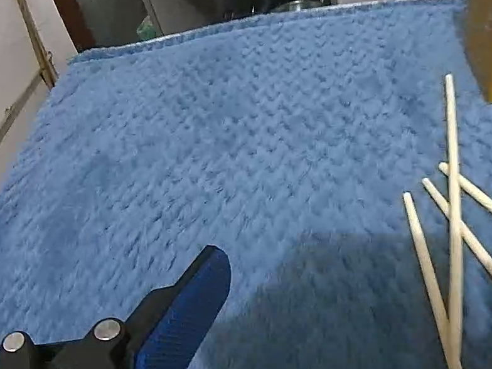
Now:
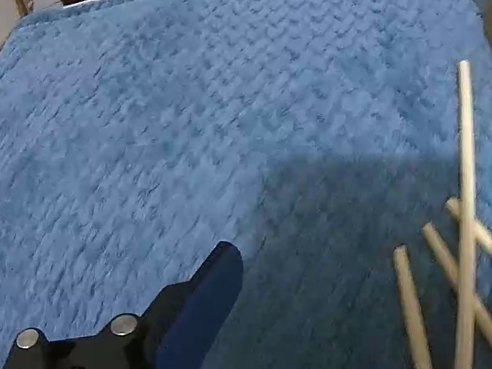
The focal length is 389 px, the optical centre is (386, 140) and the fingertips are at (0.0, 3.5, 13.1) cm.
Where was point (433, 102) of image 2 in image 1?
[427, 103]
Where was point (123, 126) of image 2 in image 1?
[189, 132]
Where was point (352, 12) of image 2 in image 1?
[364, 47]
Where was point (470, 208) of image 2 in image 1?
[455, 167]
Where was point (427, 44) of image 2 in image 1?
[421, 66]
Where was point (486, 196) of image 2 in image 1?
[467, 161]
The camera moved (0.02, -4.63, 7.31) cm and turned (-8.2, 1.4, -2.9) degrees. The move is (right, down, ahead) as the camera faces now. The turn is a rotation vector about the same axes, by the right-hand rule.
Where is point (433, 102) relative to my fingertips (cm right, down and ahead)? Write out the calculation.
Same point in image 1: (427, 103)
Lens distortion: small
With the camera's turn undone = (427, 103) rotated by (8.2, -1.4, 2.9) degrees = (422, 48)
Parallax in y = 48 - 102 = -54 px
Pixels from centre = 48 - 140 = -92 px
Depth = (focal length * move down - pixels from centre * move ahead) / parallax = (389 * (-4.63) - (-92) * 7.31) / (-54) = (-1801.07 - (-672.52)) / (-54) = -1128.55 / (-54) = 20.9 cm
Right of the camera = (x - centre x) * depth / focal length = (433 - 386) * 20.9 / 389 = 2.5 cm
Down from the camera = (y - centre y) * depth / focal length = (102 - 140) * 20.9 / 389 = -2.0 cm
Offset = (right, down, depth) - fingertips = (2.5, -2.0, 20.9) - (0.0, 3.5, 13.1) = (2.5, -5.5, 7.8) cm
If I closed now, would that point be between the fingertips? no
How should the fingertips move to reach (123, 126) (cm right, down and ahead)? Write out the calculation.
Same point in image 1: (189, 132)
Lens distortion: large, but it has little effect on this depth
With the camera's turn undone = (189, 132) rotated by (8.2, -1.4, 2.9) degrees = (176, 65)
Parallax in y = 65 - 126 = -61 px
Pixels from centre = 65 - 140 = -75 px
Depth = (focal length * move down - pixels from centre * move ahead) / parallax = (389 * (-4.63) - (-75) * 7.31) / (-61) = (-1801.07 - (-548.25)) / (-61) = -1252.82 / (-61) = 20.5 cm
Right of the camera ≈ -16.6 cm
Down from the camera ≈ -0.9 cm
Offset = (right, down, depth) - fingertips = (-16.6, -0.9, 20.5) - (0.0, 3.5, 13.1) = (-16.6, -4.4, 7.4) cm
If I closed now, would that point be between the fingertips? no
